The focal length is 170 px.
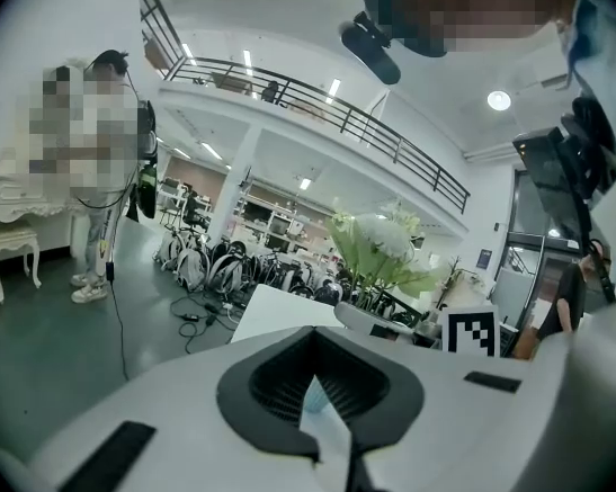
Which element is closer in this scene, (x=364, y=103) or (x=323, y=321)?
(x=323, y=321)

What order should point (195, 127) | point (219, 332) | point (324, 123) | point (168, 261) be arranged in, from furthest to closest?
point (195, 127) > point (324, 123) > point (168, 261) > point (219, 332)

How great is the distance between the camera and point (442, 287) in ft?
10.566

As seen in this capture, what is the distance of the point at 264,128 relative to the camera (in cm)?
247.6

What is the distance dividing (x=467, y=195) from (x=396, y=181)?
2.475 meters

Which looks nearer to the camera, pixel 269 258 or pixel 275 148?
pixel 269 258

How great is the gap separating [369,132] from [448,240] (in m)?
3.392

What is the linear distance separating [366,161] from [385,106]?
173.7cm

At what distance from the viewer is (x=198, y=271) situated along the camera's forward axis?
4.844 ft

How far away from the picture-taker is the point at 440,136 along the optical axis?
3178 mm

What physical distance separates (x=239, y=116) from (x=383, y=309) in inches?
153.46

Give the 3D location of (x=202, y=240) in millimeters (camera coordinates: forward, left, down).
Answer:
(1622, 1103, -58)

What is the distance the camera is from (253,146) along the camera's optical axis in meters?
2.483

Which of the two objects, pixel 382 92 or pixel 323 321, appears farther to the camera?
pixel 382 92

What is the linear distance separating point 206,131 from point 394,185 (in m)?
4.699

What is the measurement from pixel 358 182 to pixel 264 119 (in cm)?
224.2

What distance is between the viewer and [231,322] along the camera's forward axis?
4.404 ft

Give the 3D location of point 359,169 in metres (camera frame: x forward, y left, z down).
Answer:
(2.793, -0.911, -1.359)

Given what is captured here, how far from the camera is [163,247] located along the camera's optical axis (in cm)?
159.1

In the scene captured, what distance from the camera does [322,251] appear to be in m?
3.064

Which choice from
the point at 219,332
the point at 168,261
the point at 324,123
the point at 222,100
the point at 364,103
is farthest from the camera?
the point at 364,103

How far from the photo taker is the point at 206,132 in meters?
3.618

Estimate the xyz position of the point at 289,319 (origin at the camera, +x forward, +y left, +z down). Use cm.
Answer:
(45.9, 5.1, 20.7)
